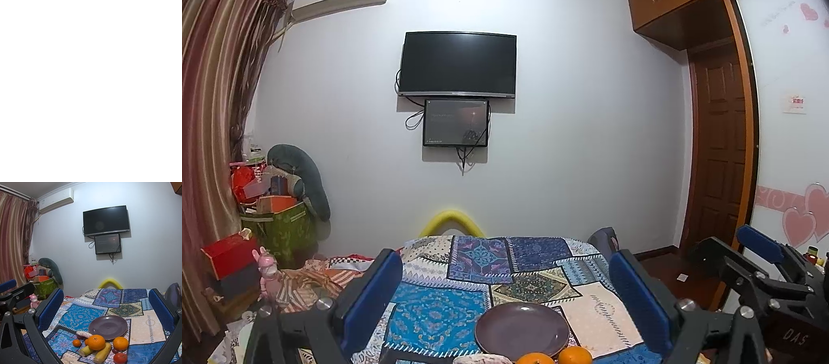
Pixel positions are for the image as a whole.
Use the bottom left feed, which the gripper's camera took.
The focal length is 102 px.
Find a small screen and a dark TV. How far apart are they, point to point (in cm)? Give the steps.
Small screen: at (107, 244), depth ≈ 152.7 cm
Dark TV: at (106, 220), depth ≈ 150.2 cm
Offset across the image ≈ 37.6 cm
Depth offset = 152.7 - 150.2 = 2.5 cm
Total distance = √(offset across the image² + depth offset²) = √(37.6² + 2.5²) = 37.7 cm
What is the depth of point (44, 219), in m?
1.809
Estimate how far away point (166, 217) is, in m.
1.384
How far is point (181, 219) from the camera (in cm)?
132.0
